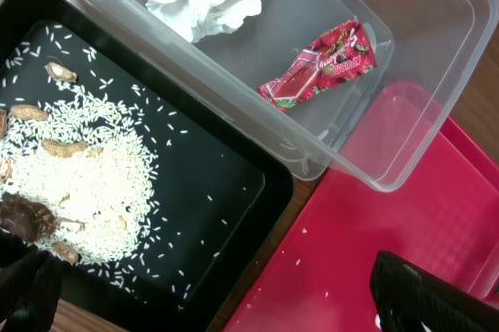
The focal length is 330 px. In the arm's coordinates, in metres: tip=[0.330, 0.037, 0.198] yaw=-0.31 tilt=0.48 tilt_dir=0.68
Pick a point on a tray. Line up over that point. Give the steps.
Tray: pixel (448, 222)
Where the gripper would land: (151, 176)
Offset right in the image ~ 0.362 m
Offset up in the image ~ -0.067 m
Image right, in the arm's axes = (cos(yaw), sin(yaw)) = (cos(-0.31), sin(-0.31)) = (0.952, -0.305)
Image up, in the arm's axes = (-sin(yaw), cos(yaw)) = (0.305, 0.952)
Move = offset right * image right + offset up * image up = 0.362 * (0.952, -0.305) + (-0.067) * (0.305, 0.952) = (0.324, -0.174) m
Target = tip + move = (0.330, 0.037) + (0.324, -0.174) = (0.654, -0.137) m
Distance to move = sqrt(0.324**2 + (-0.174)**2) = 0.368 m
Lined up before moving (within 0.02 m)? 0.368 >= 0.02, so no
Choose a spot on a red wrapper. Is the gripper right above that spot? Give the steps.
Red wrapper: pixel (337, 58)
Where the gripper would land: (151, 176)
Offset right in the image ~ 0.178 m
Offset up in the image ~ 0.115 m
Image right, in the arm's axes = (cos(yaw), sin(yaw)) = (cos(-0.31), sin(-0.31)) = (0.952, -0.305)
Image up, in the arm's axes = (-sin(yaw), cos(yaw)) = (0.305, 0.952)
Move = offset right * image right + offset up * image up = 0.178 * (0.952, -0.305) + 0.115 * (0.305, 0.952) = (0.205, 0.055) m
Target = tip + move = (0.330, 0.037) + (0.205, 0.055) = (0.535, 0.092) m
Distance to move = sqrt(0.205**2 + 0.055**2) = 0.212 m
Lined up (within 0.02 m)? 0.212 >= 0.02, so no
